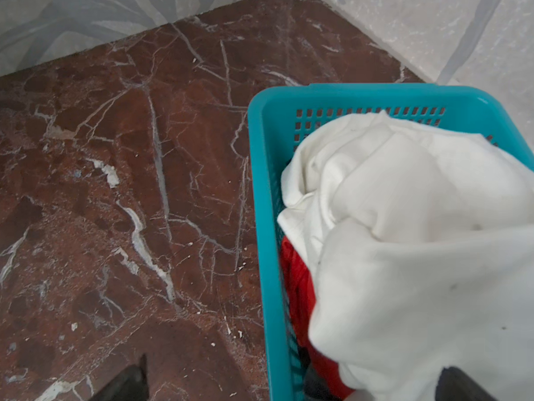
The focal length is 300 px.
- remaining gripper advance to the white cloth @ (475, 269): 3.2 cm.
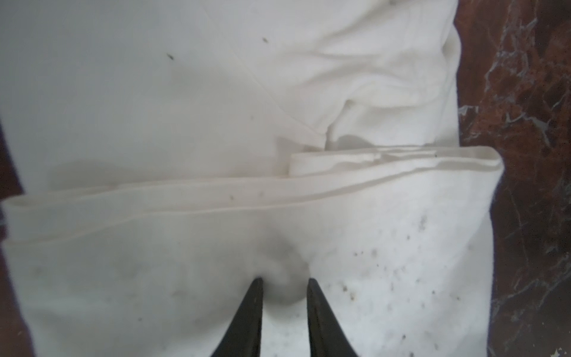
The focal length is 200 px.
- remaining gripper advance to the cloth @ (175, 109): 2.4 cm.
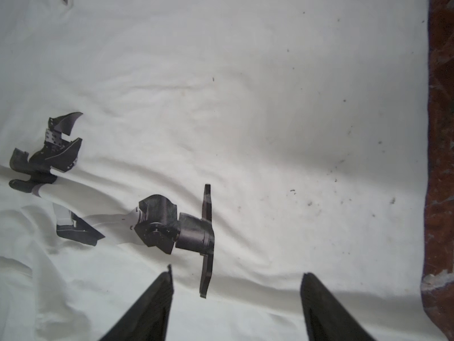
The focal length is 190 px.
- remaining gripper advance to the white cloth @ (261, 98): 14.8 cm.
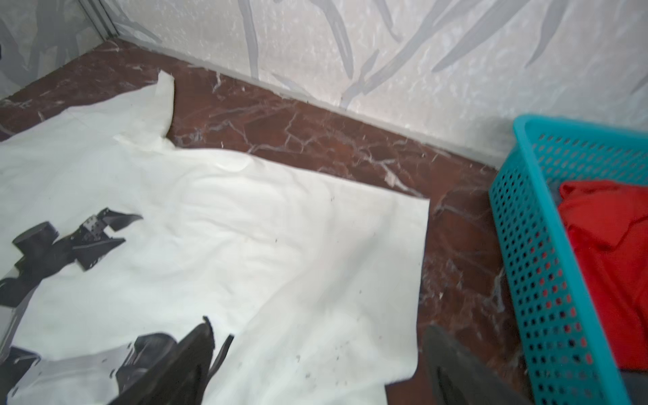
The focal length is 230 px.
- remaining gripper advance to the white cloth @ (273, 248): 17.7 cm.
